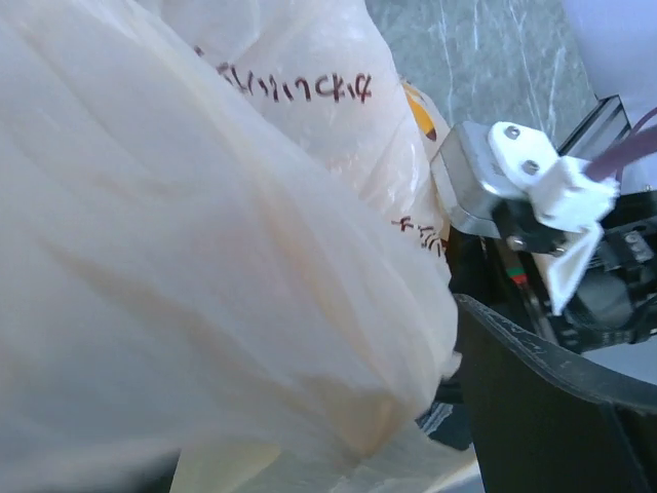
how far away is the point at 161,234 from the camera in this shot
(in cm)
approximately 20 cm
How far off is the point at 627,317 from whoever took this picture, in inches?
approximately 8 in
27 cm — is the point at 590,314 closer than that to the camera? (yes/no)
yes
